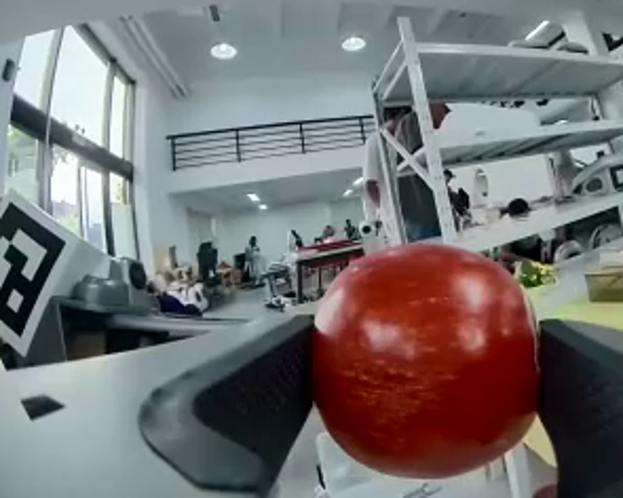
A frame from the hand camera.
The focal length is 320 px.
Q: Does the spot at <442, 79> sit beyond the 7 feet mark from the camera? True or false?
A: False.
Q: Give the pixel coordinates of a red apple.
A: <425, 359>
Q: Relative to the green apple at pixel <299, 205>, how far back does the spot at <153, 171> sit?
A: Not in frame.
